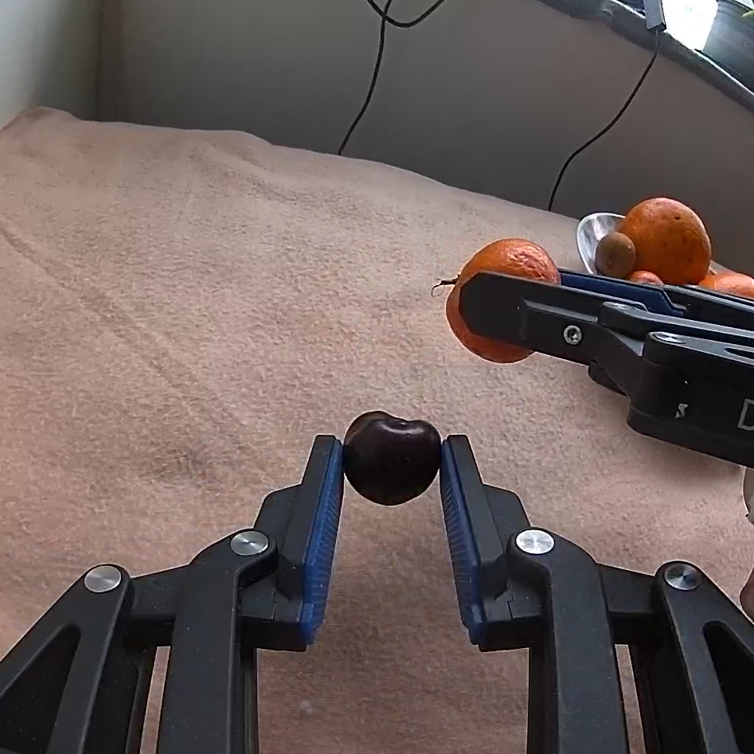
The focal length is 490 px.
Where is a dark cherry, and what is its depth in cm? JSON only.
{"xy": [390, 454], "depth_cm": 11.2}
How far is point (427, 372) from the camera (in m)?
0.210
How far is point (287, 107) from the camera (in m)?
0.425
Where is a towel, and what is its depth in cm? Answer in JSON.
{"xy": [107, 338], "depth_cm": 16.9}
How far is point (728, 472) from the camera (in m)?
0.219
